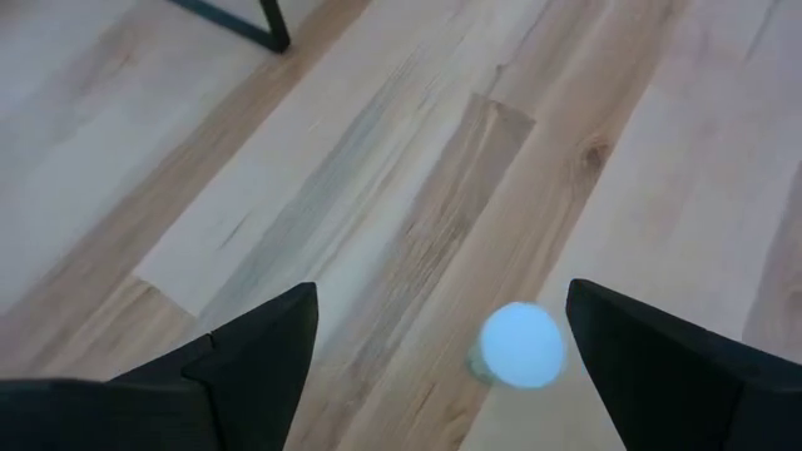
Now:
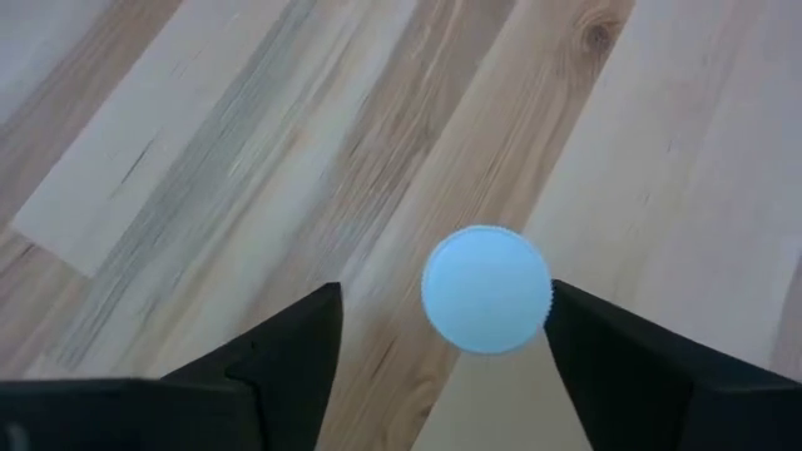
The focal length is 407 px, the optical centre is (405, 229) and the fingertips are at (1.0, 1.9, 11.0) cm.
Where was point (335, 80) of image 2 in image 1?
[394, 176]
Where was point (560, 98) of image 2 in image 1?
[565, 201]
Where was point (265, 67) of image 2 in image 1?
[339, 162]
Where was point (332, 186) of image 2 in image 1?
[390, 259]
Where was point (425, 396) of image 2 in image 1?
[459, 427]
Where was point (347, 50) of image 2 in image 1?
[404, 154]
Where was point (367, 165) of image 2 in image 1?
[417, 245]
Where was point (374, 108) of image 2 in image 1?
[423, 200]
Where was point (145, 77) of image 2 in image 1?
[244, 164]
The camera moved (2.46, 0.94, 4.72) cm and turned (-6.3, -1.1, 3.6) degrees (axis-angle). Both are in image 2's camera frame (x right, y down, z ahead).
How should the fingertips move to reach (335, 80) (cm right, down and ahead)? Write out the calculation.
Same point in image 1: (394, 176)
Lens distortion: small
With the camera's turn undone = (394, 176) rotated by (6.3, 1.1, -3.6) degrees = (397, 130)
Parallax in x = 397 - 335 = 62 px
Pixels from centre = 397 - 405 = -8 px
Depth = (focal length * move right - pixels from centre * move ahead) / parallax = (407 * 2.46 - (-8) * 4.72) / 62 = (1001.22 - (-37.76)) / 62 = 1038.98 / 62 = 16.8 cm
Right of the camera = (x - centre x) * depth / focal length = (335 - 405) * 16.8 / 407 = -2.9 cm
Down from the camera = (y - centre y) * depth / focal length = (80 - 229) * 16.8 / 407 = -6.2 cm
From the fingertips = (right, down, depth) - fingertips = (-2.9, -6.2, 16.8) - (1.0, 1.9, 11.0) = (-3.9, -8.1, 5.8) cm
Would the fingertips close on that exact spot? no
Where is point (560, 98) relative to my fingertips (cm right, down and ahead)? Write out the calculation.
Same point in image 1: (565, 201)
Lens distortion: small
With the camera's turn undone = (565, 201) rotated by (6.3, 1.1, -3.6) degrees = (573, 145)
Parallax in y = 145 - 98 = 47 px
Pixels from centre = 145 - 229 = -84 px
Depth = (focal length * move down - pixels from centre * move ahead) / parallax = (407 * 0.94 - (-84) * 4.72) / 47 = (382.58 - (-396.48)) / 47 = 779.06 / 47 = 16.6 cm
Right of the camera = (x - centre x) * depth / focal length = (560 - 405) * 16.6 / 407 = 6.3 cm
Down from the camera = (y - centre y) * depth / focal length = (98 - 229) * 16.6 / 407 = -5.3 cm
From the fingertips = (right, down, depth) - fingertips = (6.3, -5.3, 16.6) - (1.0, 1.9, 11.0) = (5.3, -7.2, 5.6) cm
Would the fingertips close on that exact spot? no
